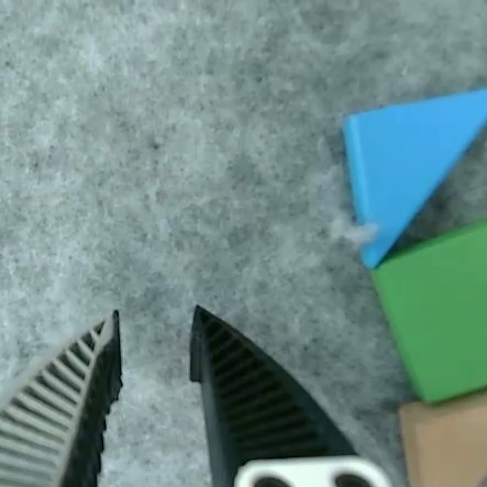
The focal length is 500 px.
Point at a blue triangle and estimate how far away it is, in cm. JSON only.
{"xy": [408, 161], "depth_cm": 10.7}
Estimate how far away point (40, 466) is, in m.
0.079
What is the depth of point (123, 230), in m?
0.125
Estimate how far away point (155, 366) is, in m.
0.130
